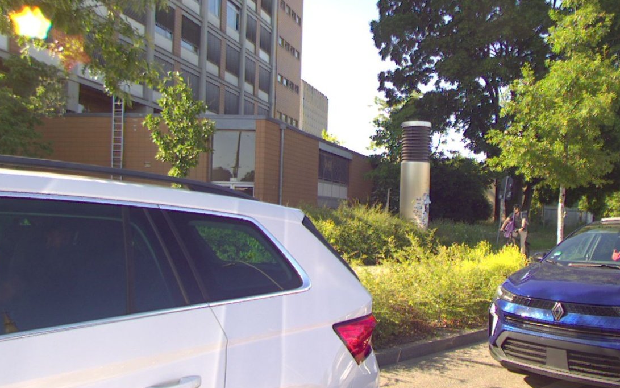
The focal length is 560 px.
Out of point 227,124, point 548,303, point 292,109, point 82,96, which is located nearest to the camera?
point 548,303

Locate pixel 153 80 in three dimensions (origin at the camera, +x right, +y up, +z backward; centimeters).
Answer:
(-136, 94, -491)

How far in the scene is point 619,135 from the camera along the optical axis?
2850cm

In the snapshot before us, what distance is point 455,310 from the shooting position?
7621 mm

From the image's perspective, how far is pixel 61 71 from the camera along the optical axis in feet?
15.7

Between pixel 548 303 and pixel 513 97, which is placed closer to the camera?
pixel 548 303

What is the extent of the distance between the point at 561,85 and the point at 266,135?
13.4 m

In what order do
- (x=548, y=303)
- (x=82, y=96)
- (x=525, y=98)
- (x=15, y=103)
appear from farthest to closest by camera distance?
1. (x=82, y=96)
2. (x=15, y=103)
3. (x=525, y=98)
4. (x=548, y=303)

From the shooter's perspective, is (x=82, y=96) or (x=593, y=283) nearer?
(x=593, y=283)

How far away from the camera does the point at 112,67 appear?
14.7 feet

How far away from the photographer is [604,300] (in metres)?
4.51

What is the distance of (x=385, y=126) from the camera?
75.5ft

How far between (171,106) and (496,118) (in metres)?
20.0

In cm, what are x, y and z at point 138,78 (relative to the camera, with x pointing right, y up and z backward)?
(-147, 95, -487)

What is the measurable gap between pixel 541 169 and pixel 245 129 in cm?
1455

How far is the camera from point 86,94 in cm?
3150

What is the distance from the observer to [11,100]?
2032 centimetres

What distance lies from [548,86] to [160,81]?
8.67 m

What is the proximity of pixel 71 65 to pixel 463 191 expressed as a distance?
39804 mm

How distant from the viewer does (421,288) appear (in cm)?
767

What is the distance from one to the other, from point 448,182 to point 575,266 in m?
36.3

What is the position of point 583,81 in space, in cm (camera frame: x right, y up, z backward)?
(536, 210, -1130)
